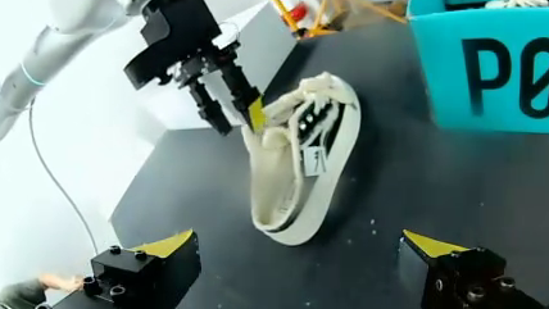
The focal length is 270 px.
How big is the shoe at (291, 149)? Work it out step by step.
Physical size ≈ 22.0 cm
Edge pixels: (259, 229), (324, 71)
Size in the image = sqrt((324 - 259)^2 + (229 - 71)^2) = 171 px
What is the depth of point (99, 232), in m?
1.19
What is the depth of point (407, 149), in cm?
31.7
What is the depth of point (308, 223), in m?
0.29
